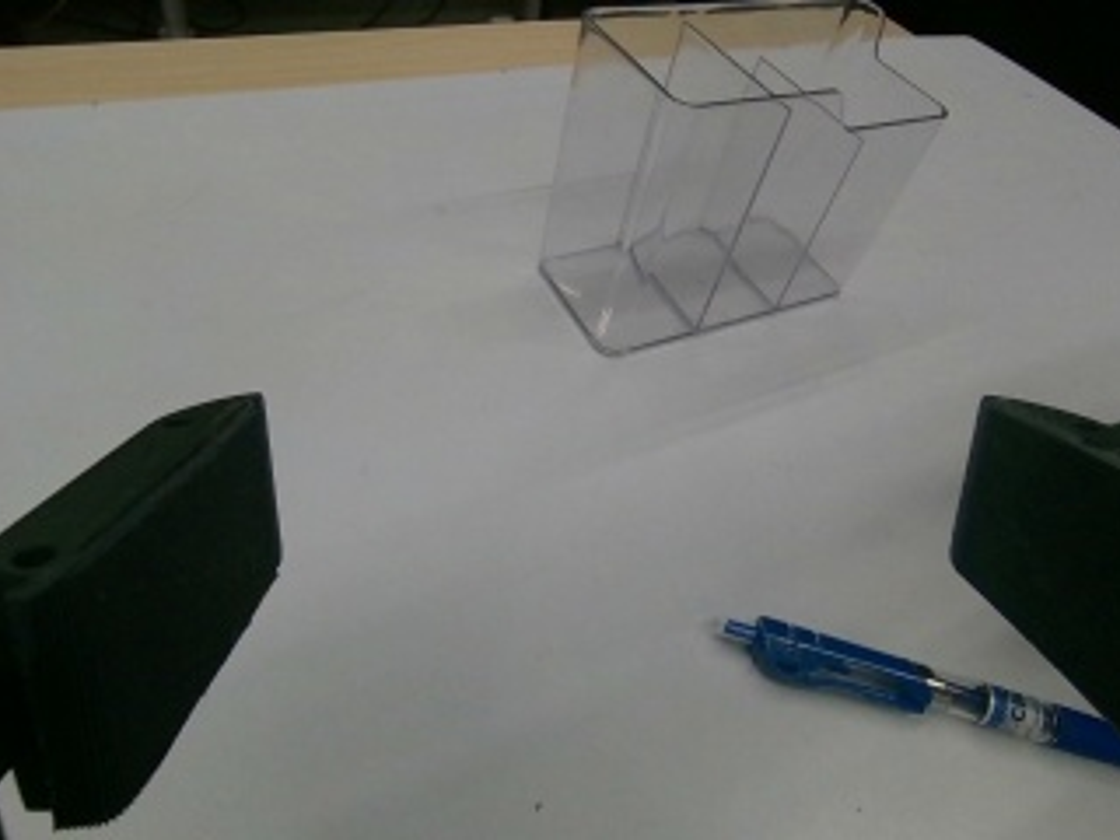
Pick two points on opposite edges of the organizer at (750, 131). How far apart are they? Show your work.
Real size ≈ 13.4 cm
Edge pixels: (555, 182), (912, 170)
Size in the image = √((912 − 555)² + (182 − 170)²) = 357 px
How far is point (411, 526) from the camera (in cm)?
22.8
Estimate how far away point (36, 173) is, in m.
0.301
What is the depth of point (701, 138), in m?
0.218
